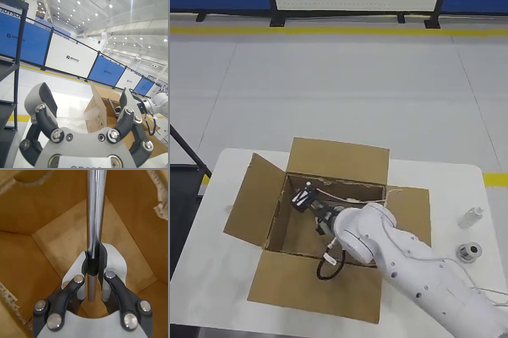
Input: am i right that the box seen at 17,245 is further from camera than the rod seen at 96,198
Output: yes
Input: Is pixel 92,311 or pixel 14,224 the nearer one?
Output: pixel 14,224
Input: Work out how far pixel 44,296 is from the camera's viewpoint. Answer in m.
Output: 0.204 m
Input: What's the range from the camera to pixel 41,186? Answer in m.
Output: 0.150 m
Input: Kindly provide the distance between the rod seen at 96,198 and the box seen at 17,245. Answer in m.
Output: 0.196 m
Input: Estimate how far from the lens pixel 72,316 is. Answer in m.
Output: 0.066 m
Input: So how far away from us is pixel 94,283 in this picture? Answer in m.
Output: 0.155 m
